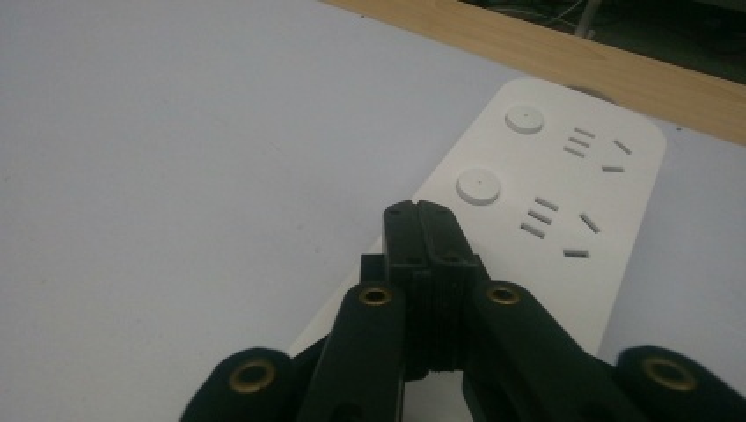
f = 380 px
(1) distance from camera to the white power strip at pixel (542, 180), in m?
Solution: Around 0.133 m.
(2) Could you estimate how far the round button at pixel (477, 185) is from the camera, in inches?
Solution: Around 5.1 in.
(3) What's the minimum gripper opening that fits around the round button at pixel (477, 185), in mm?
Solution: Around 15 mm.
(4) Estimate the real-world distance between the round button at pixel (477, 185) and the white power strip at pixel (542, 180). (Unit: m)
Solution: Around 0.024 m.
